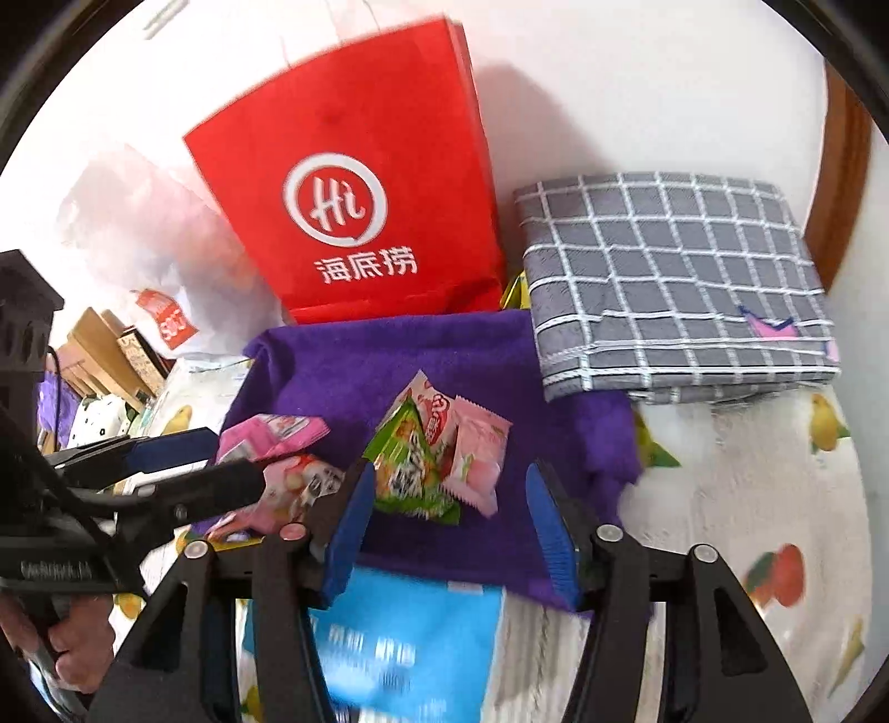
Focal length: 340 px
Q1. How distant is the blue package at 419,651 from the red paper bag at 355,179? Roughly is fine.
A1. around 29 centimetres

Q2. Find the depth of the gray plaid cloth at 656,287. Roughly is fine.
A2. around 24 centimetres

